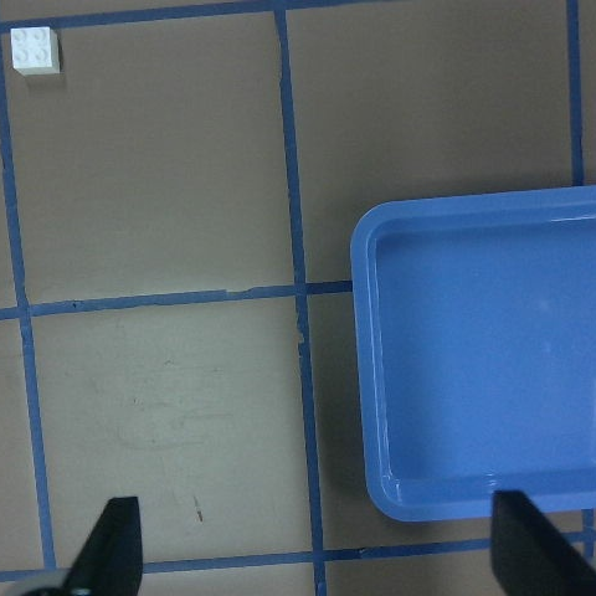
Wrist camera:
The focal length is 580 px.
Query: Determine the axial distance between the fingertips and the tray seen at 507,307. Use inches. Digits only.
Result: 13.4
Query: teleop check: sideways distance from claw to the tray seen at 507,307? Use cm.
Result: right: 19.2
